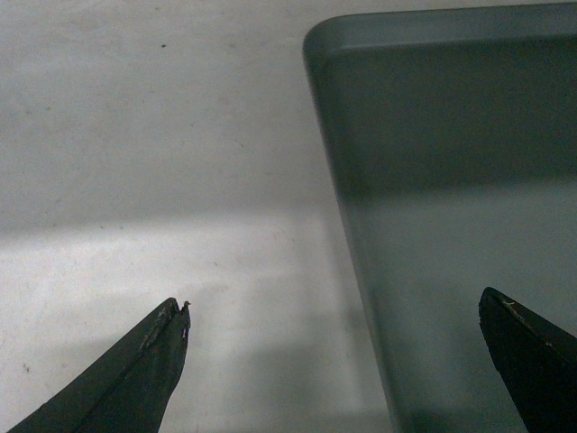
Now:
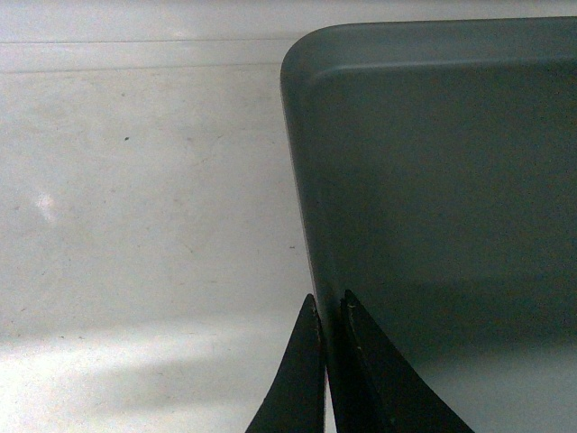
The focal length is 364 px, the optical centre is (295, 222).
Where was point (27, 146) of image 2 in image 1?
[58, 54]
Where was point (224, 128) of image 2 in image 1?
[269, 35]
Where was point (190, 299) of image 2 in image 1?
[244, 190]
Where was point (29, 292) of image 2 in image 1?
[64, 185]
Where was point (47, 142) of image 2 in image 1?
[79, 51]
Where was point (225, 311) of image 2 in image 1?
[285, 202]
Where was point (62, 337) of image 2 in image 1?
[102, 227]
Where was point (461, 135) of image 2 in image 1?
out of view
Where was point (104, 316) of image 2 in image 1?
[147, 207]
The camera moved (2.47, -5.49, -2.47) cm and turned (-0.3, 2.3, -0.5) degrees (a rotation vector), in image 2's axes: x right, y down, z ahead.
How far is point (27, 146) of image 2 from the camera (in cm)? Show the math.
In image 1: (58, 54)
Lens distortion: small
With the camera's turn undone = (58, 54) rotated by (0.3, -2.3, 0.5) degrees = (38, 45)
Parallax in y = 45 - 146 = -101 px
Pixels from centre = 45 - 222 = -177 px
Depth = (focal length · move down - pixels from centre · move ahead) / parallax = (364 · (-5.49) - (-177) · (-2.47)) / (-101) = (-1998.36 - 437.19) / (-101) = -2435.55 / (-101) = 24.1 cm
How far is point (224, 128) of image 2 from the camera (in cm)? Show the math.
In image 1: (269, 35)
Lens distortion: small
With the camera's turn undone = (269, 35) rotated by (0.3, -2.3, 0.5) degrees = (256, 32)
Parallax in y = 32 - 128 = -96 px
Pixels from centre = 32 - 222 = -190 px
Depth = (focal length · move down - pixels from centre · move ahead) / parallax = (364 · (-5.49) - (-190) · (-2.47)) / (-96) = (-1998.36 - 469.3) / (-96) = -2467.66 / (-96) = 25.7 cm
